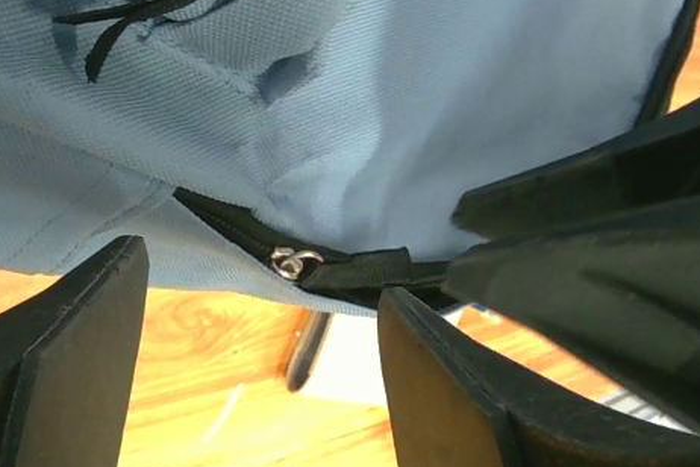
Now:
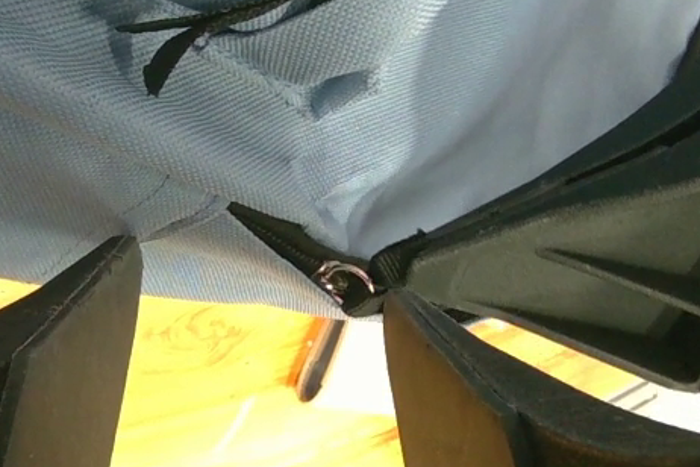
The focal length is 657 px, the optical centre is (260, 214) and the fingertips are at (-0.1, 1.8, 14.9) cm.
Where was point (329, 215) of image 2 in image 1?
[283, 200]
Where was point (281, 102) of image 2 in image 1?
[230, 90]
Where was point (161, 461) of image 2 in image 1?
[150, 448]
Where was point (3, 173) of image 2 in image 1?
out of view
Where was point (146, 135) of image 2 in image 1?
[92, 124]
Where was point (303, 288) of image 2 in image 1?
[262, 274]
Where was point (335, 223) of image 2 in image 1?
[290, 208]
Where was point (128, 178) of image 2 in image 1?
[74, 166]
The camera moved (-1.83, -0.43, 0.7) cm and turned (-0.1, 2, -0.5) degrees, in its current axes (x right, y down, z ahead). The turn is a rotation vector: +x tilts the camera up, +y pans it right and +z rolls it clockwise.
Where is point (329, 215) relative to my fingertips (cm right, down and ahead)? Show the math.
Same point in image 1: (283, 200)
Lens distortion: small
Without the rotation = (283, 200) rotated by (0.1, -2, 0.5) degrees = (260, 199)
Disparity in x = 260 - 329 = -69 px
Pixels from centre = 260 - 260 = 0 px
Depth = (focal length × move right - pixels from centre × move ahead) / disparity = (657 × (-1.83) - 0 × 0.7) / (-69) = (-1202.31 - 0) / (-69) = -1202.31 / (-69) = 17.4 cm
Right of the camera = (x - centre x) × depth / focal length = (329 - 260) × 17.4 / 657 = 1.8 cm
Down from the camera = (y - centre y) × depth / focal length = (215 - 214) × 17.4 / 657 = 0.0 cm
Offset = (right, down, depth) - fingertips = (1.8, 0.0, 17.4) - (-0.1, 1.8, 14.9) = (1.9, -1.8, 2.5) cm
Between the fingers? no
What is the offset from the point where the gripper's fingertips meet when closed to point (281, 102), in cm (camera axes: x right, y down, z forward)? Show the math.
Same point in image 1: (230, 90)
Lens distortion: small
Without the rotation = (230, 90) rotated by (0.1, -2, 0.5) degrees = (208, 88)
Disparity in x = 208 - 281 = -73 px
Pixels from centre = 208 - 260 = -52 px
Depth = (focal length × move right - pixels from centre × move ahead) / disparity = (657 × (-1.83) - (-52) × 0.7) / (-73) = (-1202.31 - (-36.4)) / (-73) = -1165.91 / (-73) = 16.0 cm
Right of the camera = (x - centre x) × depth / focal length = (281 - 260) × 16.0 / 657 = 0.5 cm
Down from the camera = (y - centre y) × depth / focal length = (102 - 214) × 16.0 / 657 = -2.7 cm
Offset = (right, down, depth) - fingertips = (0.5, -2.7, 16.0) - (-0.1, 1.8, 14.9) = (0.6, -4.5, 1.1) cm
Between the fingers? no
